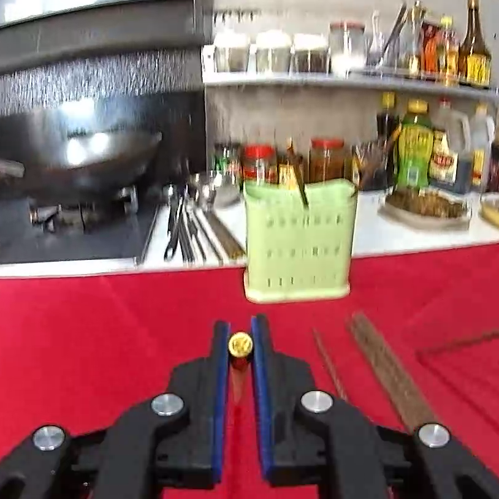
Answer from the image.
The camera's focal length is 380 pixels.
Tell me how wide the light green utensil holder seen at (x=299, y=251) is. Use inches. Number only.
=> 5.3
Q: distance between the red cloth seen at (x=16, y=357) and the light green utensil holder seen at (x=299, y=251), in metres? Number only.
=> 0.368
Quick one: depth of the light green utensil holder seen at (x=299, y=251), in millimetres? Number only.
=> 464
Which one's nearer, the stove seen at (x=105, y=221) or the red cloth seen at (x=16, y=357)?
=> red cloth
